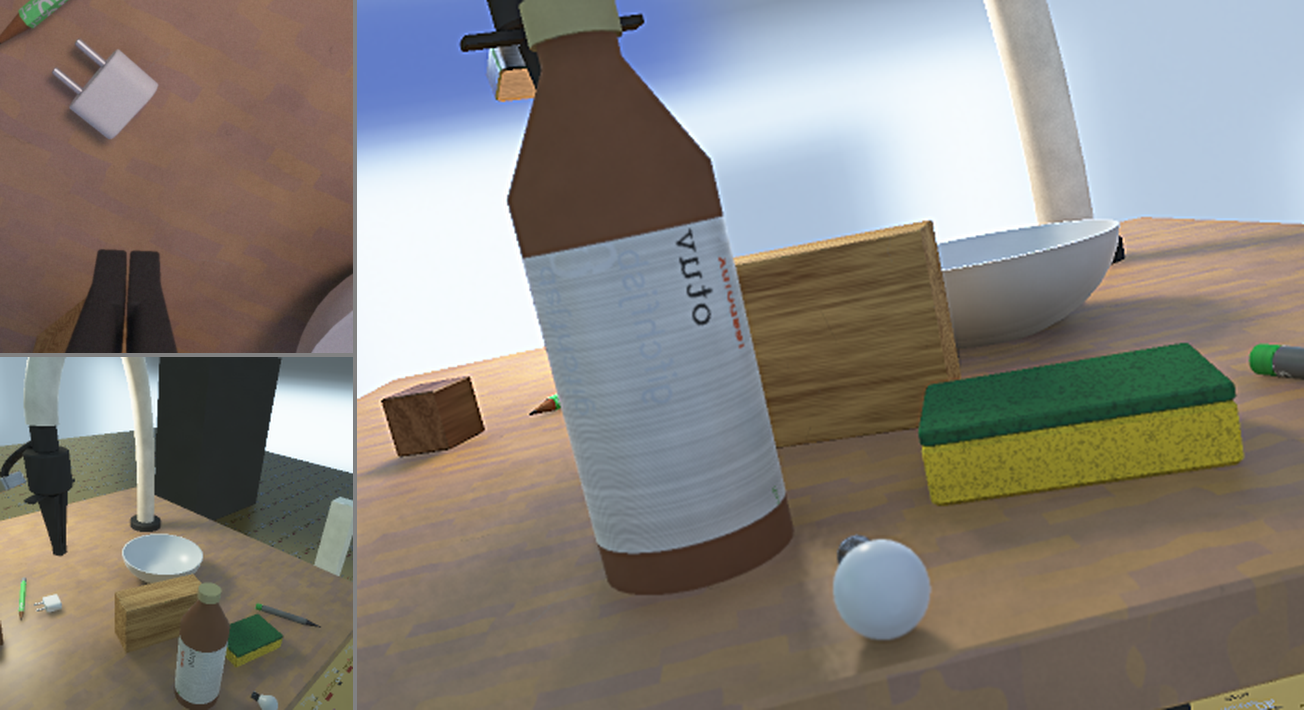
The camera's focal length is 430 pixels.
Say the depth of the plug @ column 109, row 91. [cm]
21.2 cm

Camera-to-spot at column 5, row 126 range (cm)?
23.3 cm

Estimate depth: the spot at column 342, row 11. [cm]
22.0 cm

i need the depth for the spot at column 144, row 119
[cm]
23.8 cm

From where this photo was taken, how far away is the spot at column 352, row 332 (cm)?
32.3 cm

